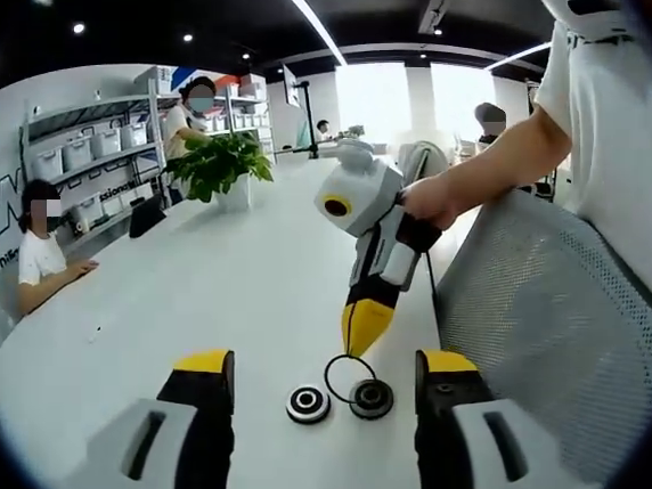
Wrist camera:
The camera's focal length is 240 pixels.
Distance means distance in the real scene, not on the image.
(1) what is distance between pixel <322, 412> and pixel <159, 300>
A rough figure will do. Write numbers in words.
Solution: three hundred ninety millimetres
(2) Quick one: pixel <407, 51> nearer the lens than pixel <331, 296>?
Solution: no
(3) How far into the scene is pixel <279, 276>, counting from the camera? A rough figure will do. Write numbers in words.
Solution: four hundred thirty-one millimetres
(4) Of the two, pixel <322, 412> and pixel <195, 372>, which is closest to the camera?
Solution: pixel <195, 372>
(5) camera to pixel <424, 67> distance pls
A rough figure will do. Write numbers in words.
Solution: four thousand one hundred seventeen millimetres
